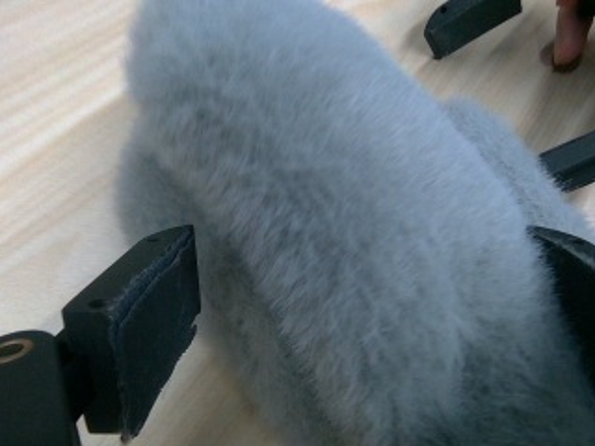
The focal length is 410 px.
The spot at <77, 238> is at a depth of 5.3 inches.
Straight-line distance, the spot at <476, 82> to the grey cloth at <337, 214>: 5.6 inches.
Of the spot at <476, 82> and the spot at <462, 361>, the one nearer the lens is the spot at <462, 361>.
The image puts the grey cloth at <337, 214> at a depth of 3.2 inches.
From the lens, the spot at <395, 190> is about 3.2 inches away.
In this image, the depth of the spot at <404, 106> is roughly 3.6 inches.
